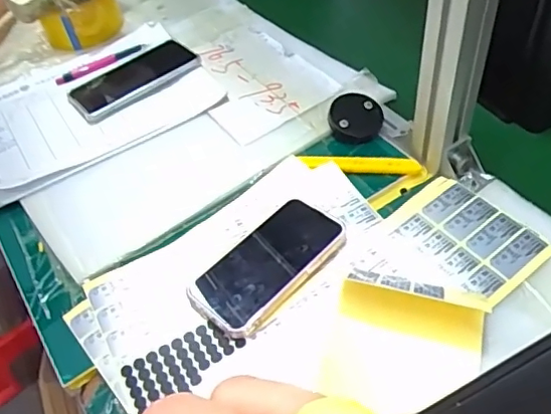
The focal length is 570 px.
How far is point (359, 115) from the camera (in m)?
0.626
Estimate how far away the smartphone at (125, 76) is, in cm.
73.1
